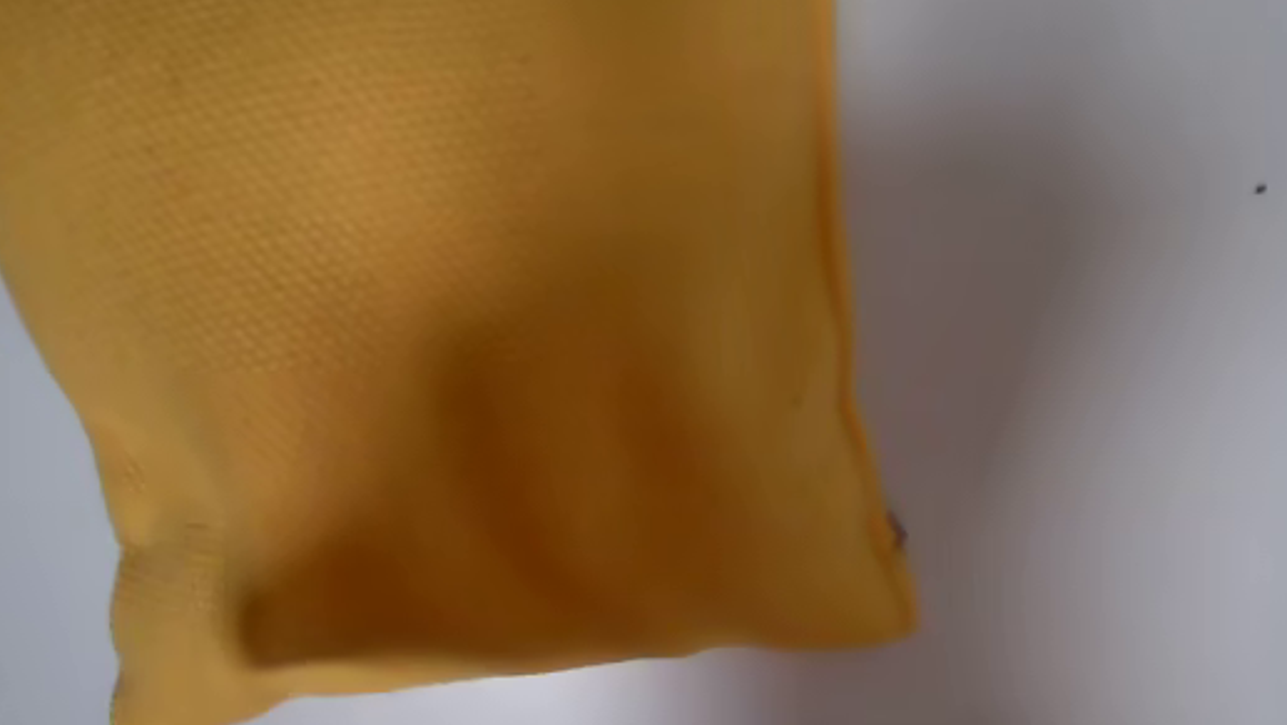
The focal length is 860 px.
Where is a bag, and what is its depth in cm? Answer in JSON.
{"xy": [449, 232], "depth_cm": 9.5}
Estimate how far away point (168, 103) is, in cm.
8.7
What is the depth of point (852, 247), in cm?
11.2
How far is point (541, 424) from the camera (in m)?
0.10
